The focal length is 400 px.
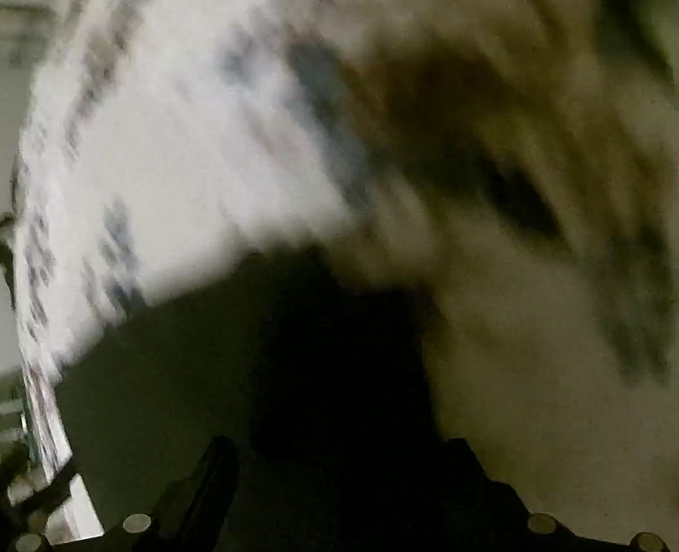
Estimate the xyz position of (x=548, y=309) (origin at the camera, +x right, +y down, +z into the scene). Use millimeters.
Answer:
(52, 6, 90)

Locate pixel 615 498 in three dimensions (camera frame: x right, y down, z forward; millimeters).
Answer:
(75, 55, 75)

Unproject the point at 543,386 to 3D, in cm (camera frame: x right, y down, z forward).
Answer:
(5.2, 2.6, 9.0)

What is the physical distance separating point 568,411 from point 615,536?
0.042 metres

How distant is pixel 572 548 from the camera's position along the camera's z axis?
0.165 feet

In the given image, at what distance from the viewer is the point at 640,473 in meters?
0.071

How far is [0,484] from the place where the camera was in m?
0.190

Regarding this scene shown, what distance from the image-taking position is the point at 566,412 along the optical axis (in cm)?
8.6

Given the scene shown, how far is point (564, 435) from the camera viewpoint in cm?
8.5

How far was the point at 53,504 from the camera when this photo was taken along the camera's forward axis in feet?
0.926

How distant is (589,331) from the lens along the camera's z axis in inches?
3.27

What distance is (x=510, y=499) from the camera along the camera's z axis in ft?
0.220

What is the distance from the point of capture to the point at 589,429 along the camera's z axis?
0.268ft
